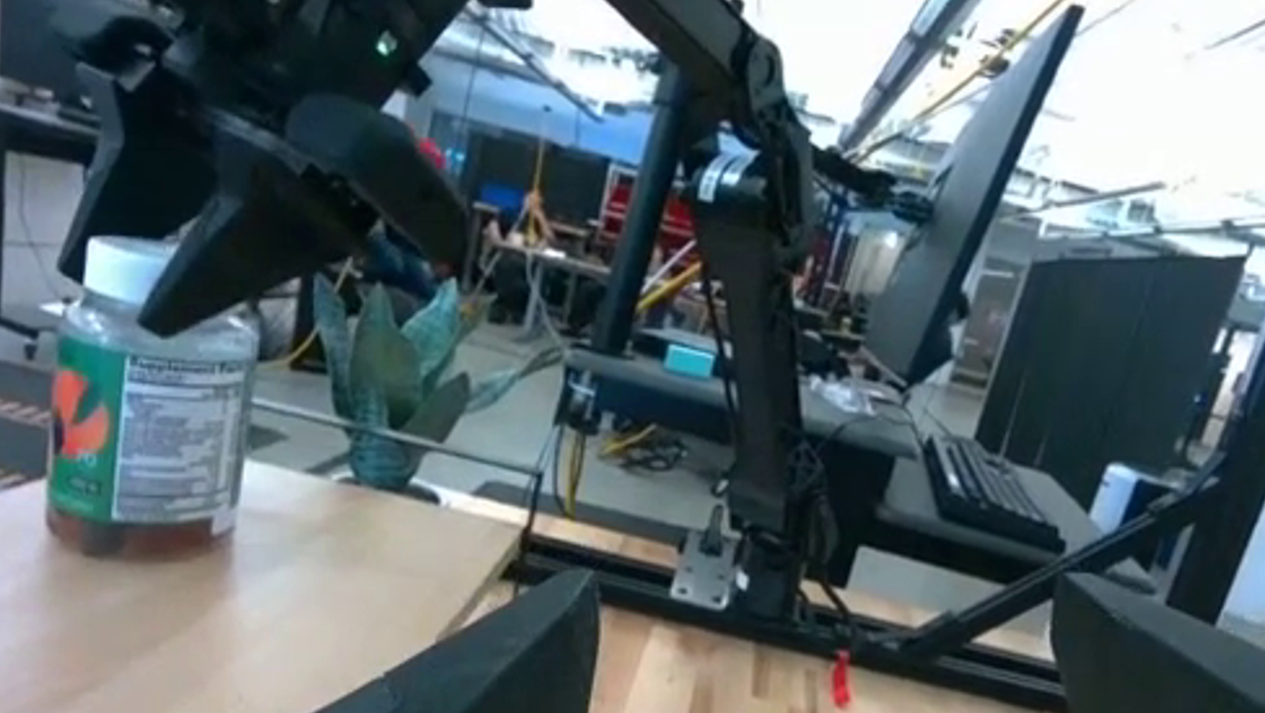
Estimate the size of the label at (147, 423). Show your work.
Actual size: about 6.2 cm
Edge pixels: (139, 521), (153, 356)
Size in the image = sqrt((153 - 139)^2 + (521 - 356)^2) = 166 px
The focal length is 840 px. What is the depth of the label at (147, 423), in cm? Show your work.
Distance from the camera = focal length * actual size / size in the image = 840 * 6.2 / 166 = 31.4 cm
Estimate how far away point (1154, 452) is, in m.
3.36
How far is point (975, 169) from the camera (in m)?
1.01
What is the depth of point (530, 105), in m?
4.73
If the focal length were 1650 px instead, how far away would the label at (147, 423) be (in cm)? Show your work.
Distance from the camera = focal length * actual size / size in the image = 1650 * 6.2 / 166 = 61.6 cm
